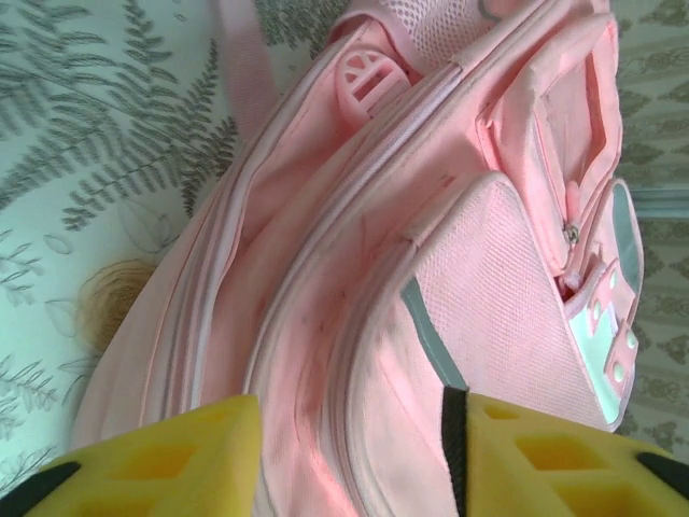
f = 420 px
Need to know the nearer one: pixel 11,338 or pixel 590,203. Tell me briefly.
Pixel 11,338, by the look of it.
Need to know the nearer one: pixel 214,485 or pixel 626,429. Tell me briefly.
Pixel 214,485, by the look of it.
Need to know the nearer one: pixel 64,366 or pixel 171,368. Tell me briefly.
Pixel 171,368, by the look of it.
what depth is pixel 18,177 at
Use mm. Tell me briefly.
About 140 mm from the camera.
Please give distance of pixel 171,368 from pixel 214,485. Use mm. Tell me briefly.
Straight line: 69 mm.
